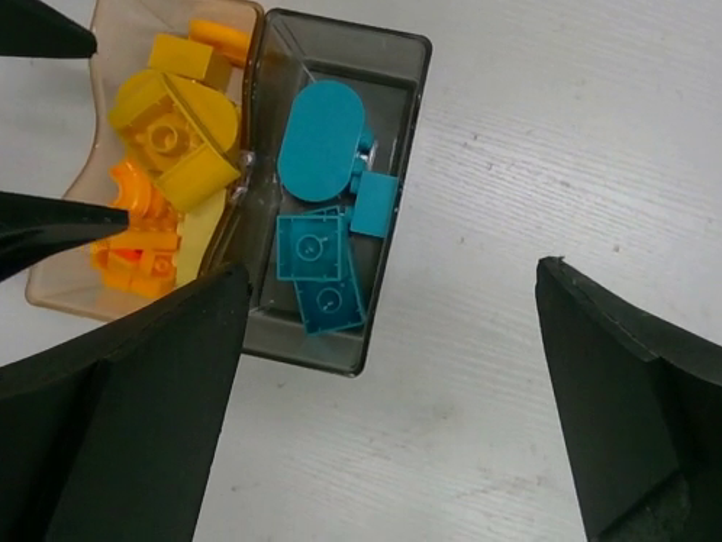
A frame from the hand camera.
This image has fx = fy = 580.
From the lens, the yellow lego at (192, 60) is about 29.7cm away.
The yellow lego at (192, 60) lies to the gripper's left.
